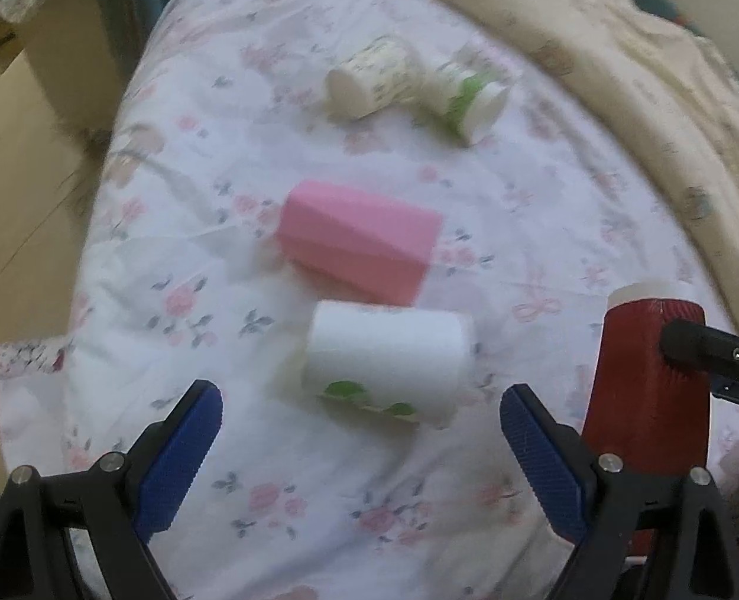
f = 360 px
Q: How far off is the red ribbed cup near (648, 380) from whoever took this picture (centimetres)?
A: It's 12.6 centimetres away.
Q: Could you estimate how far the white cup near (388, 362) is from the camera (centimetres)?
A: Estimated at 18.1 centimetres.
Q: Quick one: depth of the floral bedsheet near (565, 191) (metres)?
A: Looks like 0.349 metres.
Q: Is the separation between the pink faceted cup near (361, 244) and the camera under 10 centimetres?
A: no
